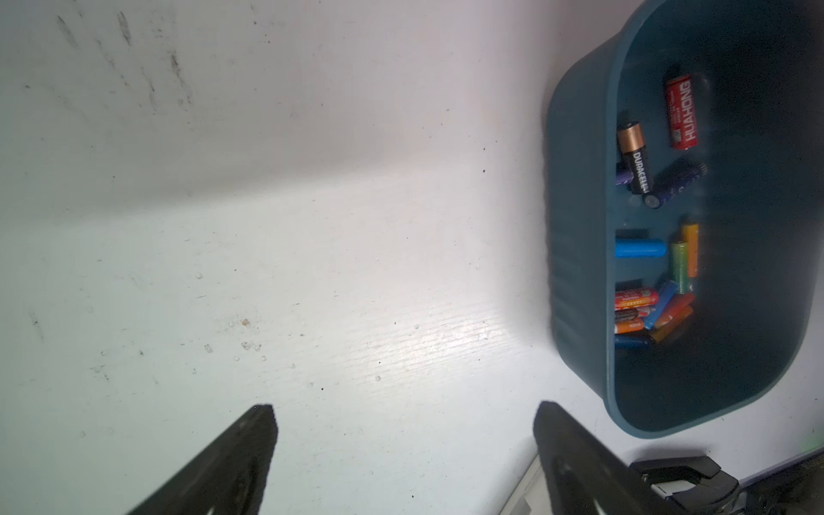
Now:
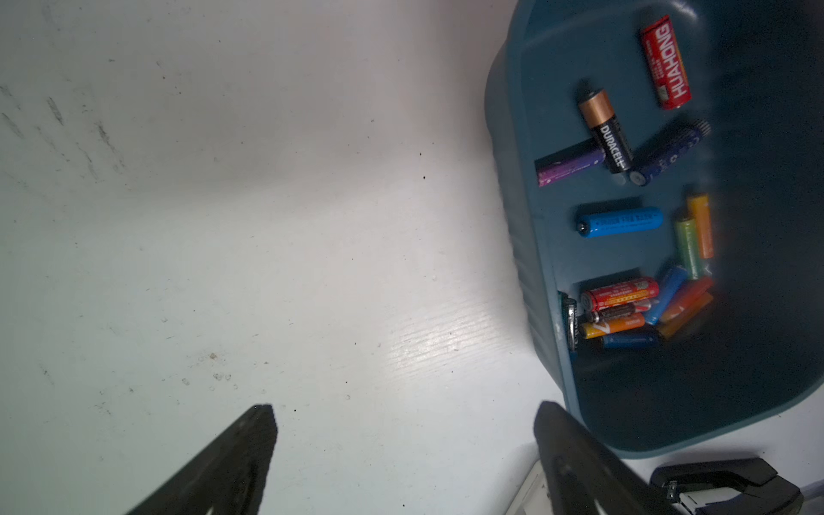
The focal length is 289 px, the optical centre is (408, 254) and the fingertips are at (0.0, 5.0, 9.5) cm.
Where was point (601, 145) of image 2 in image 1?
[631, 168]
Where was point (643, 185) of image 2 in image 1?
[656, 207]
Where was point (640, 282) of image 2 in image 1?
[644, 290]
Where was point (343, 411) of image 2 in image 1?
[371, 393]
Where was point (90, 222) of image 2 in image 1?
[137, 156]
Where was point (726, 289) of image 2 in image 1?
[703, 304]
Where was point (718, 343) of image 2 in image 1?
[697, 348]
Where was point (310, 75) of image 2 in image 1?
[399, 54]
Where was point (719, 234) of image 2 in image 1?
[703, 258]
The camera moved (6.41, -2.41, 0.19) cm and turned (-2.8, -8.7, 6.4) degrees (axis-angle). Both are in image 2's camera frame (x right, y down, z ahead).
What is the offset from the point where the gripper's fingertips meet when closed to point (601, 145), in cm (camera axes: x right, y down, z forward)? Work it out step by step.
Match in image 1: (631, 168)
Lens distortion: small
Without the rotation = (631, 168) rotated by (2.8, 8.7, -6.4) degrees = (702, 107)
Disparity in x = 702 − 601 = 101 px
Pixels from centre = 702 − 408 = 294 px
Depth = (focal length × move right − pixels from centre × move ahead) ÷ disparity = (289 × 6.41 − 294 × 0.19) ÷ 101 = (1852.49 − 55.86) ÷ 101 = 1796.63 ÷ 101 = 17.8 cm
Right of the camera ≈ 12.0 cm
Down from the camera ≈ -6.3 cm
From the fingertips = (right, down, depth) − fingertips = (12.0, -6.3, 17.8) − (0.0, 5.0, 9.5) = (12.0, -11.3, 8.3) cm
Between the fingers? no
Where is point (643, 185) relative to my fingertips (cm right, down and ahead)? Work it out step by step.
Match in image 1: (656, 207)
Lens distortion: small
Without the rotation = (656, 207) rotated by (2.8, 8.7, -6.4) degrees = (739, 148)
Disparity in x = 739 − 643 = 96 px
Pixels from centre = 739 − 408 = 331 px
Depth = (focal length × move right − pixels from centre × move ahead) ÷ disparity = (289 × 6.41 − 331 × 0.19) ÷ 96 = (1852.49 − 62.89) ÷ 96 = 1789.6 ÷ 96 = 18.6 cm
Right of the camera ≈ 15.2 cm
Down from the camera ≈ -4.2 cm
From the fingertips = (right, down, depth) − fingertips = (15.2, -4.2, 18.6) − (0.0, 5.0, 9.5) = (15.2, -9.2, 9.1) cm
Between the fingers? no
